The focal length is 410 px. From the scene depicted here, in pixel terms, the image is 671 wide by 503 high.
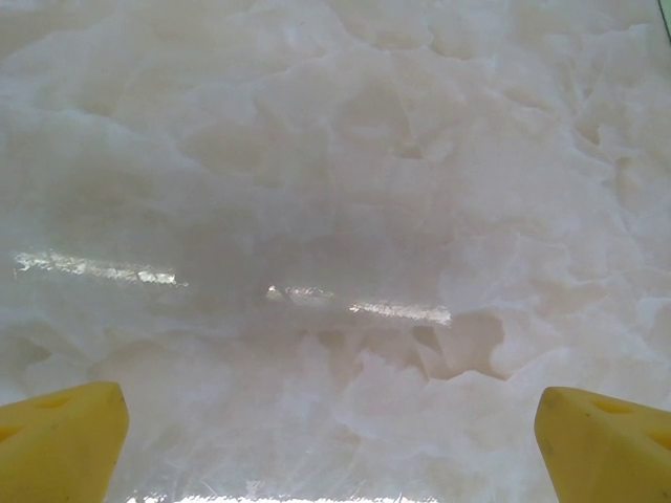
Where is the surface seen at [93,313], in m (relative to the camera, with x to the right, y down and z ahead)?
(-0.075, 0.019, 0.130)

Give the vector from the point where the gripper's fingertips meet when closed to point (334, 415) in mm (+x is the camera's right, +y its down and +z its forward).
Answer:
(1, 23, 54)

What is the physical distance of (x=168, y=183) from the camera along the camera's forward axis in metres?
0.136

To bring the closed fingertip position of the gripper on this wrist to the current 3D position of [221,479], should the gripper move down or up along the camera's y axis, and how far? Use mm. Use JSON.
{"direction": "down", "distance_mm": 42}

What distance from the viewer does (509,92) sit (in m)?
0.168

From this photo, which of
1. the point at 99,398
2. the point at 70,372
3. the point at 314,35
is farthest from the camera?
the point at 314,35

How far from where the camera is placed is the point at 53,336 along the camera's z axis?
127mm

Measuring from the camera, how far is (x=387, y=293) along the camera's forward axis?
0.154 m

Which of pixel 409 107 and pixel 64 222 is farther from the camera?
pixel 409 107

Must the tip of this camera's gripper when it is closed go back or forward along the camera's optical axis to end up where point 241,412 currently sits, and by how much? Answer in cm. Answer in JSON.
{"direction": "forward", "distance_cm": 4.7}

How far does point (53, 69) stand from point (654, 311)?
0.254m

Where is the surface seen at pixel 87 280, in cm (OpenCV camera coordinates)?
(-7.7, 0.8, 13.0)

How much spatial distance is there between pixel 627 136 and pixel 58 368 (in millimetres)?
242

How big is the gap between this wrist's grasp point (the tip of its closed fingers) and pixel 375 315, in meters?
0.062

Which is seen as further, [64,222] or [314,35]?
[314,35]

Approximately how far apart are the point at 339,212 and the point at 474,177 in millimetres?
58

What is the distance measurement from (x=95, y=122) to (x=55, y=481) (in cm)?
10.5

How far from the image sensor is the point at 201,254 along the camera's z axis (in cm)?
13.8

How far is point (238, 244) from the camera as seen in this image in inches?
5.56

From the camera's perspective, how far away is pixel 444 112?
0.161 metres

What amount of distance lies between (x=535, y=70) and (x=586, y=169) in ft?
0.156

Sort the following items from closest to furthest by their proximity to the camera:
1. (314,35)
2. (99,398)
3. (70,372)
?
(99,398) → (70,372) → (314,35)

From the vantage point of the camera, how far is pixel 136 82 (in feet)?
0.442

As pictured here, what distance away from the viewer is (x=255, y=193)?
143mm

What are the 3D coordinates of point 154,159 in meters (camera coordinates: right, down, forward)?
(-0.057, -0.031, 0.135)

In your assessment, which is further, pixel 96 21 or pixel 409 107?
pixel 409 107
